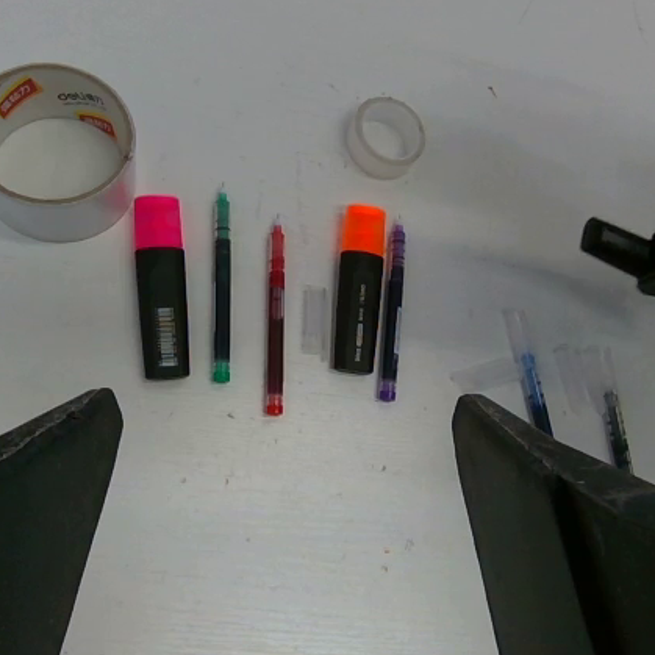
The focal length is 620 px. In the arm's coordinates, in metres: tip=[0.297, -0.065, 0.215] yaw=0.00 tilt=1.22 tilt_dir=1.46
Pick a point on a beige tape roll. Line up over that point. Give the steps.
Beige tape roll: pixel (24, 96)
Going straight down, the gripper lands at: (193, 478)
Gap right in the picture ≈ -0.108 m
Gap up in the picture ≈ 0.200 m
Picture right, in the arm's axes = (cos(yaw), sin(yaw)) = (cos(0.00), sin(0.00)) = (1.000, 0.000)
Picture up, in the arm's axes = (-sin(yaw), cos(yaw)) = (0.000, 1.000)
Move = gap right × picture right + gap up × picture up = -0.108 × (1.000, 0.000) + 0.200 × (0.000, 1.000) = (-0.108, 0.200) m
Target = tip + move = (0.297, -0.065) + (-0.108, 0.200) = (0.189, 0.135) m
Distance to move = √((-0.108)² + 0.200²) = 0.227 m
Lined up before moving (within 0.02 m)? 0.227 ≥ 0.02, so no
